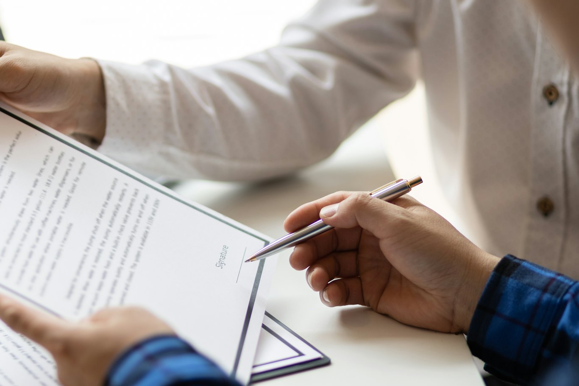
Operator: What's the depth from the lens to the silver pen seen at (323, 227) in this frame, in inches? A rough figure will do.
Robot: 31 in
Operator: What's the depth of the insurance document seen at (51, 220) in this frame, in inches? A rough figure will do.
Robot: 28 in
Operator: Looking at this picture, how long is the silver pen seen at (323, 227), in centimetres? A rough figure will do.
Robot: 14 cm
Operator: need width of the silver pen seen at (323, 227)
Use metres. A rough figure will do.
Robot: 0.01 m
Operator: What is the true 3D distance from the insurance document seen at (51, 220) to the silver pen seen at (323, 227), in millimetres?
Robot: 195 mm
